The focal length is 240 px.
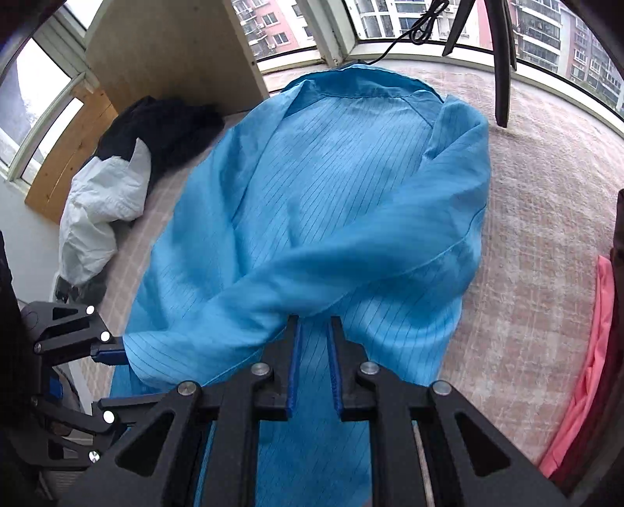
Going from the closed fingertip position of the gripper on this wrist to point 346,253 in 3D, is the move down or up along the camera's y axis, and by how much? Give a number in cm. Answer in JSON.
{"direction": "up", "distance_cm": 3.9}

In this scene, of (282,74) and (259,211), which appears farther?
(282,74)

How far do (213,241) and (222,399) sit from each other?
5.54 inches

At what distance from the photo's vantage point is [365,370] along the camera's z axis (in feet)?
0.254

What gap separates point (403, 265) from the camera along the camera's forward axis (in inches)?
4.81

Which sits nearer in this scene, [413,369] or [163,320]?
[413,369]

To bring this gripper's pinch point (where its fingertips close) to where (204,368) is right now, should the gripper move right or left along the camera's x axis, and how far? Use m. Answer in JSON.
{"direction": "left", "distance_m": 0.064}

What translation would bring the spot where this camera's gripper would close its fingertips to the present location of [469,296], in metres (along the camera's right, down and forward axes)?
(0.102, -0.011, 0.004)

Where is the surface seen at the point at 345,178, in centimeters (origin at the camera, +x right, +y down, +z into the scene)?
(2.5, -6.1, 17.6)

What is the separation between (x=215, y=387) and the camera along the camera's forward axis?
7.3 cm

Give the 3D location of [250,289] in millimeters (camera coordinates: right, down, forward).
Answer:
(-36, 17, 132)

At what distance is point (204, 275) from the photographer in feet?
0.583

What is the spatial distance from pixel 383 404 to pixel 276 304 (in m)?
0.079

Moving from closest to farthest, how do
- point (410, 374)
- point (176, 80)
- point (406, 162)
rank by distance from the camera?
point (410, 374) < point (406, 162) < point (176, 80)

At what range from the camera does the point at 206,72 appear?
26.3 centimetres

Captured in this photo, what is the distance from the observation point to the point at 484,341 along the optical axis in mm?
119

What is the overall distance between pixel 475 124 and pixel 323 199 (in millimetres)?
142

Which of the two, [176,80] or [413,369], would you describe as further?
[176,80]

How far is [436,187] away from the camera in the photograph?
4.99 inches

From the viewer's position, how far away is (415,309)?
12.3 centimetres

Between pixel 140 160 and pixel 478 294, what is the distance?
1.481 ft

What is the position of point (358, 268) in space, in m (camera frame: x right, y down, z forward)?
(0.024, 0.005, 0.124)

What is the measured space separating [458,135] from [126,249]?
18.28 inches

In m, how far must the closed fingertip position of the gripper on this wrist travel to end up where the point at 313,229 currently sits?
0.068

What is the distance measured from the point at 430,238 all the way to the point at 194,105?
17.22 inches

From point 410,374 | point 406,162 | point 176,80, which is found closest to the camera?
point 410,374

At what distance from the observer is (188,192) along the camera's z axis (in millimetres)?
210
